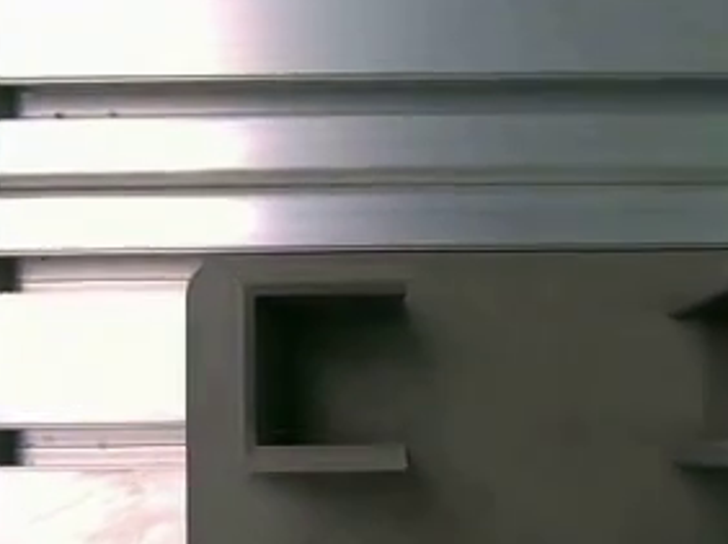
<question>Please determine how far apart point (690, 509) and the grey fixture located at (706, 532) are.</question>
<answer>0.006 meters</answer>
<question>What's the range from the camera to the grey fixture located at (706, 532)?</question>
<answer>0.221 meters</answer>
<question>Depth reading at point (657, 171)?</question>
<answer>0.242 meters</answer>
